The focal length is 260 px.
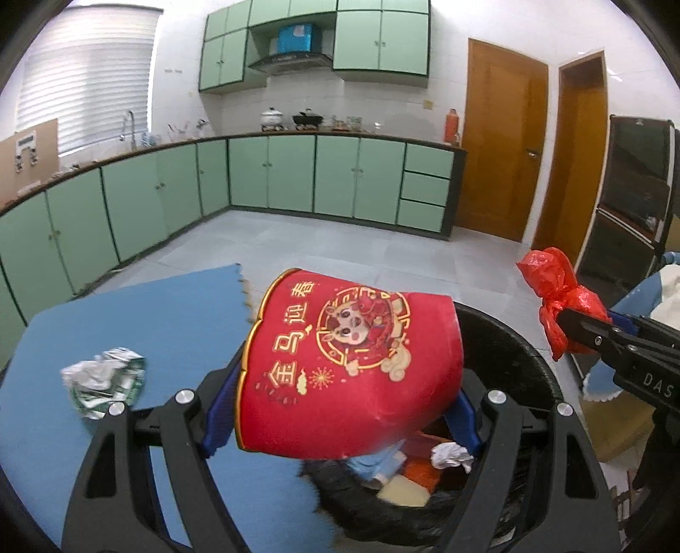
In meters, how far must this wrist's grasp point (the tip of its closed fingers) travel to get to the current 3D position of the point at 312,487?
0.14

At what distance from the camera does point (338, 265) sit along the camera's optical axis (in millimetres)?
1577

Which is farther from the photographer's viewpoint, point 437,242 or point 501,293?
point 437,242

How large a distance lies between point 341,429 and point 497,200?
9.144ft

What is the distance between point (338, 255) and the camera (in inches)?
66.61

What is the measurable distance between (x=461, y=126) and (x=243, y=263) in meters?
2.26

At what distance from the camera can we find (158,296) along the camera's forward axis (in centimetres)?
36.7

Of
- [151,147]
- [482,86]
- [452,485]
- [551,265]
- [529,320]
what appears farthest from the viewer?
[482,86]

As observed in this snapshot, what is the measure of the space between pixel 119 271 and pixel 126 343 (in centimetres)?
165.7

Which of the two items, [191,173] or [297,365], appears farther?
[191,173]

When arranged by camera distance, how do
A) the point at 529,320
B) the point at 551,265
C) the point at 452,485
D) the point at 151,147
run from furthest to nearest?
the point at 151,147
the point at 529,320
the point at 452,485
the point at 551,265

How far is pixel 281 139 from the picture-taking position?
6.598 feet

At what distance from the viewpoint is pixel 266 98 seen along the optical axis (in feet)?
7.57

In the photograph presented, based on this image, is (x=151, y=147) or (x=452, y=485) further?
(x=151, y=147)

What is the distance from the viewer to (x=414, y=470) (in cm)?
35.7

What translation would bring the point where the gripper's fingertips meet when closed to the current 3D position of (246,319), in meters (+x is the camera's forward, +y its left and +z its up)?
(0.210, 0.132, -0.021)

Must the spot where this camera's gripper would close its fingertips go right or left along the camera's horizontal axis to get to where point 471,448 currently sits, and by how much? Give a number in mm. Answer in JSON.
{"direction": "right", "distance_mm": 39}

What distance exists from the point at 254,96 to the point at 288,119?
57.1 centimetres

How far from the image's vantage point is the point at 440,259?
1.76 meters

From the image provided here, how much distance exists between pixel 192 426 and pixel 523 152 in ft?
9.56

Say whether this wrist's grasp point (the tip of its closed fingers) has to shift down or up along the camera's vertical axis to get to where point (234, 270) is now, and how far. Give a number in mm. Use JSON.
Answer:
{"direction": "up", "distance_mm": 50}

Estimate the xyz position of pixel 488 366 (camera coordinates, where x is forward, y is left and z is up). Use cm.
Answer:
(34.9, -22.9, -13.8)

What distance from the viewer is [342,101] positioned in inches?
85.15

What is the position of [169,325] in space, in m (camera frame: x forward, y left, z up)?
(0.312, 0.250, -0.068)

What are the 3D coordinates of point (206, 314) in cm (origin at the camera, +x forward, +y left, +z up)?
(34.1, 19.8, -5.2)

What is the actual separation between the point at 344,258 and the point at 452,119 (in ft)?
5.04

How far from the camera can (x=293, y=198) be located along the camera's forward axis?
226.6 cm
